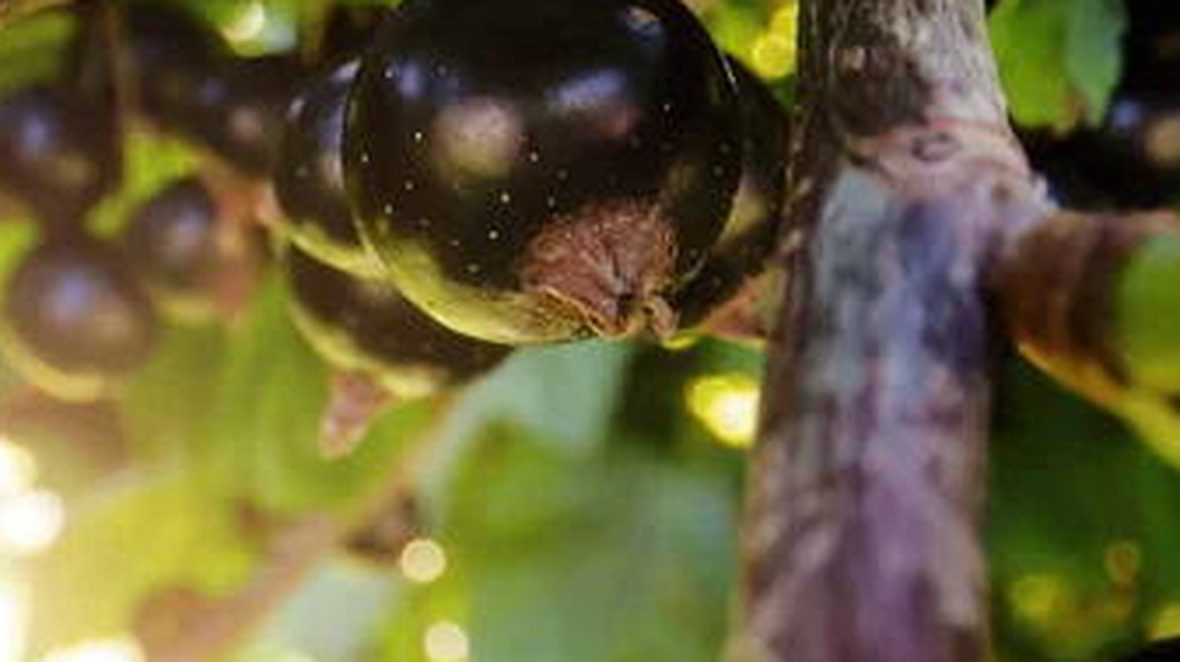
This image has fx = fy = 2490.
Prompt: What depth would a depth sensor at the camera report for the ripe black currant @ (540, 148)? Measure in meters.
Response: About 0.079 metres.

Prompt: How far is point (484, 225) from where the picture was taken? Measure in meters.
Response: About 0.079 metres.

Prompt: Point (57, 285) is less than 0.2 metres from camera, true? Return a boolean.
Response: True

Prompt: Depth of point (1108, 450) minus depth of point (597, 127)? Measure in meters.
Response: About 0.054 metres.

